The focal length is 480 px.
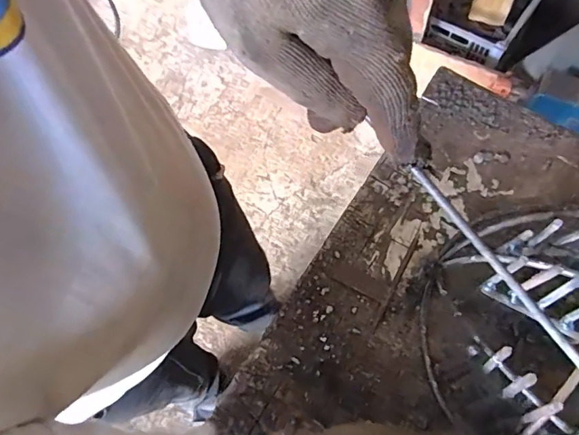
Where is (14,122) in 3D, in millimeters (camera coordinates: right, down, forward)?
(-113, -38, 213)

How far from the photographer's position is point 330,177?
146.7 centimetres

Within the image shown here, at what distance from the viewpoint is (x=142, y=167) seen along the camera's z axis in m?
0.281

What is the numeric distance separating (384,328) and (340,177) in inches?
44.13

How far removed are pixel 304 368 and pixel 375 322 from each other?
2.64 inches

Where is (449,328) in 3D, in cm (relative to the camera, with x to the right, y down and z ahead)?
(12.6, 8.8, 36.3)

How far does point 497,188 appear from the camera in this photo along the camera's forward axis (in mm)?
415

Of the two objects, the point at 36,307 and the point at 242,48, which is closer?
the point at 242,48

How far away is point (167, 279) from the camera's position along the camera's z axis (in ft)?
1.058

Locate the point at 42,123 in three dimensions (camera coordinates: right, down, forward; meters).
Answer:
(-0.106, -0.040, 0.220)

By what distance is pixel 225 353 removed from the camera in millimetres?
1218

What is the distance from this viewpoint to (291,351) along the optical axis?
35.9 centimetres

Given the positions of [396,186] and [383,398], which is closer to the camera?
[383,398]

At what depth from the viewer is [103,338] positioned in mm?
289

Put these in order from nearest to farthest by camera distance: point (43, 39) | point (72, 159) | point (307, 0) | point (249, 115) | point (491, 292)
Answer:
point (307, 0), point (43, 39), point (72, 159), point (491, 292), point (249, 115)

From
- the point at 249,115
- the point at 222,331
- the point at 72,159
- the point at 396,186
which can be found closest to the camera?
the point at 72,159

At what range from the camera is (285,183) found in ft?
4.789

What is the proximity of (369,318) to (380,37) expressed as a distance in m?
0.230

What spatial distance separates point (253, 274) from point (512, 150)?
429mm

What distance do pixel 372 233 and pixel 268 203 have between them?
103.8 cm

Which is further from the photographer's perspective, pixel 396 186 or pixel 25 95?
pixel 396 186

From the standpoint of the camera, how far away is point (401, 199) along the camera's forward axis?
0.413 meters

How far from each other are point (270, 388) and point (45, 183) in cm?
20.9
